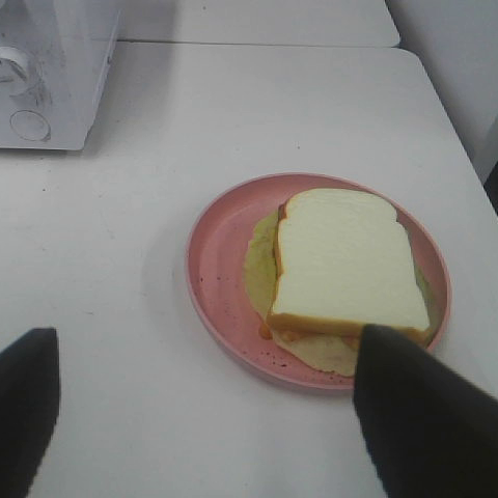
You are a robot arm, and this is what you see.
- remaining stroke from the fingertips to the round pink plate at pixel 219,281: 28.0 cm
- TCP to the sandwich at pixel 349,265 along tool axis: 24.5 cm
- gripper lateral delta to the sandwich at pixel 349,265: right by 10.9 cm
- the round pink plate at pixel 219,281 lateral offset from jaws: right by 1.5 cm
